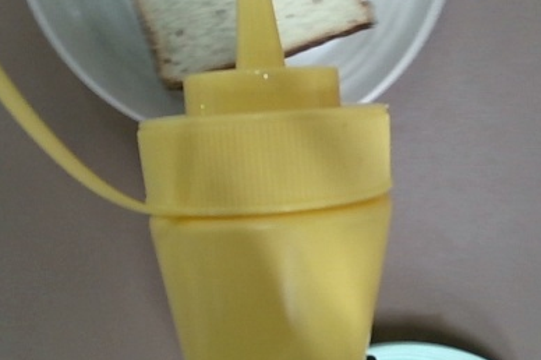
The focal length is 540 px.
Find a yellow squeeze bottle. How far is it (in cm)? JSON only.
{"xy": [272, 173], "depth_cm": 8.3}
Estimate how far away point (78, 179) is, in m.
0.283
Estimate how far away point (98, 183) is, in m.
0.285
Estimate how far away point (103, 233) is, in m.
0.294
